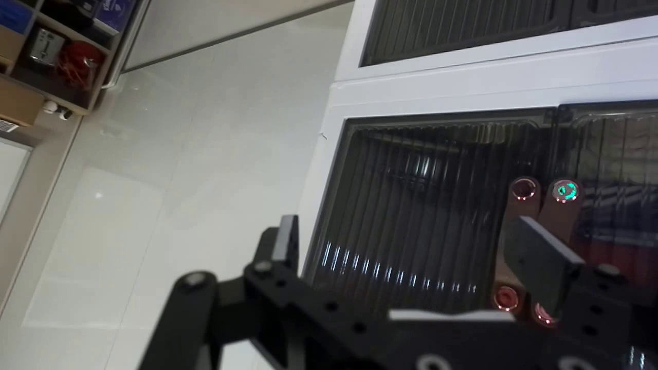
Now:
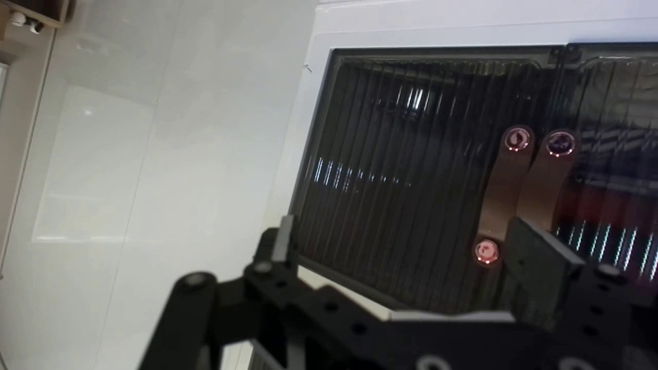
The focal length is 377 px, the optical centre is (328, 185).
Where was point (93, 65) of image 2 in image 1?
[112, 150]
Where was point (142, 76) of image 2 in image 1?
[157, 159]
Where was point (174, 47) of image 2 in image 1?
[190, 132]
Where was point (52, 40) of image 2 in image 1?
[77, 126]
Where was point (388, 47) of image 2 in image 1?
[396, 119]
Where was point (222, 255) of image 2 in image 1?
hidden
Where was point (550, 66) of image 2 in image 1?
[546, 125]
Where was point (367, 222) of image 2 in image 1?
[380, 282]
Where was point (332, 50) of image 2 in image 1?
[345, 120]
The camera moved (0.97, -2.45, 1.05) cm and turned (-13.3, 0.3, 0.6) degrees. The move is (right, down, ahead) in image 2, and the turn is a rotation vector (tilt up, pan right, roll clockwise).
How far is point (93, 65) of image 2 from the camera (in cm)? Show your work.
Match in image 1: (112, 150)
Lens distortion: small
With the camera's turn undone = (112, 150) rotated by (13.3, -0.3, -0.6) degrees = (98, 60)
Disparity in x = 98 − 93 = 5 px, too small to triangulate
Depth by eye ≈ 152.2 cm
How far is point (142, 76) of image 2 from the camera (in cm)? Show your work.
Match in image 1: (157, 159)
Lens distortion: small
With the camera's turn undone = (157, 159) rotated by (13.3, -0.3, -0.6) degrees = (146, 70)
Disparity in y = 70 − 76 = -6 px, too small to triangulate
Depth by eye ≈ 123.5 cm
